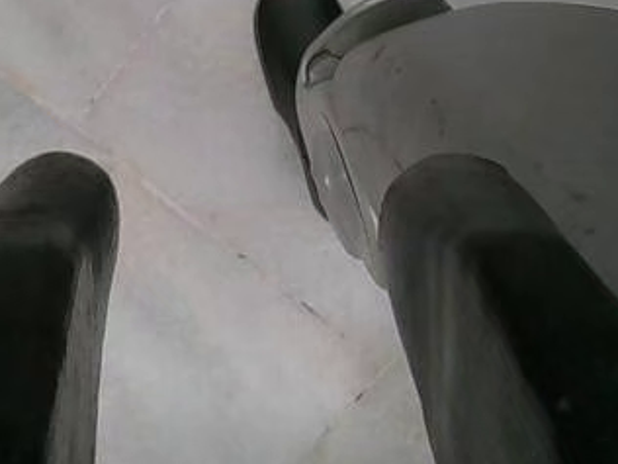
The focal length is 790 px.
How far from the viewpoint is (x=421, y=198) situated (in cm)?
9.5

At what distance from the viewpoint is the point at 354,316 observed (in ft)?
2.076

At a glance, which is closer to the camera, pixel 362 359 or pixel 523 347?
pixel 523 347

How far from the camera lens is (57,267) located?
7.2 centimetres

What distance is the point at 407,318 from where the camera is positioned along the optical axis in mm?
103

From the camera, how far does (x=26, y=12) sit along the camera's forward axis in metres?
0.549

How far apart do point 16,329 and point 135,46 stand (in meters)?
0.530

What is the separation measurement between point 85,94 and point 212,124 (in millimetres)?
98

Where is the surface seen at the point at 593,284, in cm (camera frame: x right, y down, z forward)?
(2.6, 0.5, 7.7)

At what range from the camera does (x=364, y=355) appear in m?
0.642

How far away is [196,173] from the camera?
0.594 m

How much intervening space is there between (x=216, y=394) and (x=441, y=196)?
22.49 inches

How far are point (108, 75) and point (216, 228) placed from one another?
0.142 m

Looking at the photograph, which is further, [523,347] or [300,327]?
[300,327]

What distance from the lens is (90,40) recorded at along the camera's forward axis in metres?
0.560

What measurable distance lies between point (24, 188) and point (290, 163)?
512 mm

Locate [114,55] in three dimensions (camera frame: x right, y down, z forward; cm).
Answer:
(-14.4, -13.0, 56.4)

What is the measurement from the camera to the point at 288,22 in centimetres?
55.1

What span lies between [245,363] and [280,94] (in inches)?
8.52

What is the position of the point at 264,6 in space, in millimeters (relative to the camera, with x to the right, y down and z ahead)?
(-32, -162, 561)
